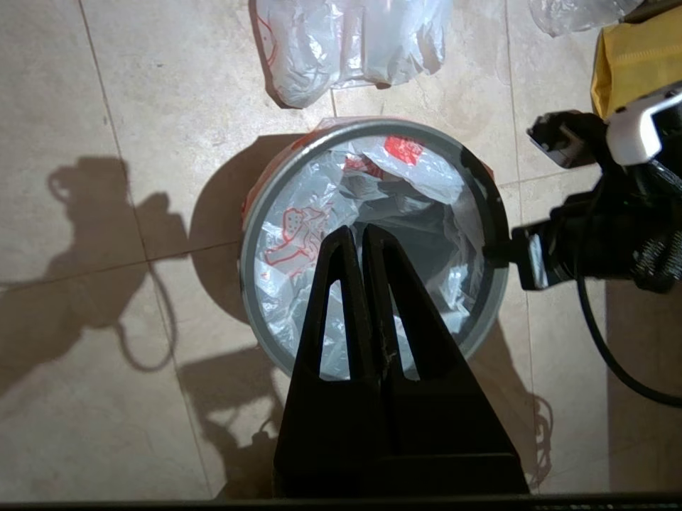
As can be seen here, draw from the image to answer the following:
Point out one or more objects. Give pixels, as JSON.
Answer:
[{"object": "bin", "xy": [421, 218]}]

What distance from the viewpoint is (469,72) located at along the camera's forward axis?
72.0 cm

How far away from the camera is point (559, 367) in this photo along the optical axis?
0.921 meters

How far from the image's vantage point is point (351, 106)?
69.8 cm

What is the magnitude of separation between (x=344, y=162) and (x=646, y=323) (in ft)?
2.749

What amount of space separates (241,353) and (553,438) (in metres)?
0.672

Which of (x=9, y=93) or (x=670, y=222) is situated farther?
(x=9, y=93)

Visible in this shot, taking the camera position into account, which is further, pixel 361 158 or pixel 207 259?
pixel 207 259

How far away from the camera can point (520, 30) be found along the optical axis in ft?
2.389

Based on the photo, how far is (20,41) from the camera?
22.30 inches

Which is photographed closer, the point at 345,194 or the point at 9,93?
the point at 345,194

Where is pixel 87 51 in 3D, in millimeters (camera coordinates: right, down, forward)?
(-334, -269, 588)

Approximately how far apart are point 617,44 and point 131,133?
73.4cm

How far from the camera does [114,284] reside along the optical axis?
64.5 cm

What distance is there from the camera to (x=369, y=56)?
610 millimetres

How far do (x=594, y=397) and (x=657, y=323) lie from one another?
0.195m

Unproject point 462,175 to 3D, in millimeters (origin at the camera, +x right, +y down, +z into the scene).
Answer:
(110, -74, 434)

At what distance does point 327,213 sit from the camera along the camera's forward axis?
0.441 meters
